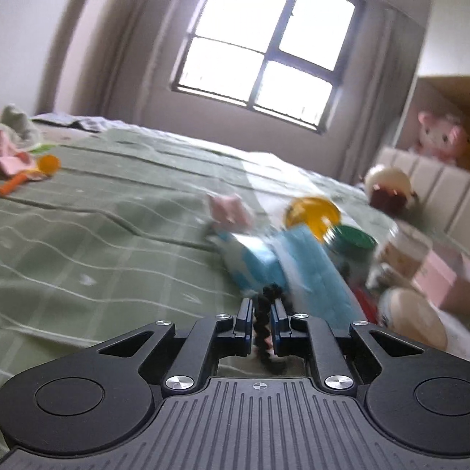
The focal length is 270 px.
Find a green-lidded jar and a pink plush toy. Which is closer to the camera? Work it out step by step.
Green-lidded jar: pixel (349, 247), depth ≈ 31.5 cm
Pink plush toy: pixel (443, 139), depth ≈ 126.4 cm
Comparison: 31.5 < 126.4
Closer to the camera: green-lidded jar
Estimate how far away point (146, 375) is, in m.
0.066
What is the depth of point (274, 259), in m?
0.271
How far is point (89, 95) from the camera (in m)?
1.646
